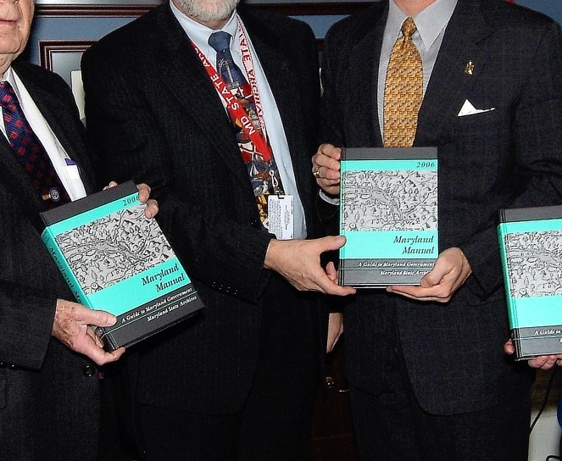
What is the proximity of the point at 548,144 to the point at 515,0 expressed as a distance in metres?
1.67

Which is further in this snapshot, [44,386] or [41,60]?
[41,60]

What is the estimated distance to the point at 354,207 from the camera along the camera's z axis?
191cm

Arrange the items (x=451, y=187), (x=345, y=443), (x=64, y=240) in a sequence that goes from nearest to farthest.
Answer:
(x=64, y=240) → (x=451, y=187) → (x=345, y=443)

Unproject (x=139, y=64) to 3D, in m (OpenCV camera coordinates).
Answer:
(-0.31, -0.37, 2.15)

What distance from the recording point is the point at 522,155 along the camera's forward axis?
2041 millimetres

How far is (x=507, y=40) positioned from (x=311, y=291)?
0.70m

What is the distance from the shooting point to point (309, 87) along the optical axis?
2315 millimetres

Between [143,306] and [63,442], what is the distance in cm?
30

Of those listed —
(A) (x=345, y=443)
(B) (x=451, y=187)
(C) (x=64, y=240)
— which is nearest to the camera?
(C) (x=64, y=240)

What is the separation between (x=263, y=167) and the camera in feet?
7.12

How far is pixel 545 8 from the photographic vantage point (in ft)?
11.7

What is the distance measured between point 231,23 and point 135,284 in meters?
0.79

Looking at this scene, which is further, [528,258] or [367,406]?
[367,406]

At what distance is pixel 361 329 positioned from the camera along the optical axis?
218 cm

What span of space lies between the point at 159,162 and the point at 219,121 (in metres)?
0.16

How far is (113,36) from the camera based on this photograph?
87.7 inches

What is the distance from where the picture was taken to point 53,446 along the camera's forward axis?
1778 mm

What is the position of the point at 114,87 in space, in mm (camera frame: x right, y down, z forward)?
(-369, -320, 2147)

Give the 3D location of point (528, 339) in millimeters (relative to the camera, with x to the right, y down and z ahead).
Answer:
(463, 204, 1746)

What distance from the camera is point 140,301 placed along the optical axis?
1765 millimetres

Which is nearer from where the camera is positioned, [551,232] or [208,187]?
[551,232]

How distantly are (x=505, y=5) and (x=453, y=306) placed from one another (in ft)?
2.27
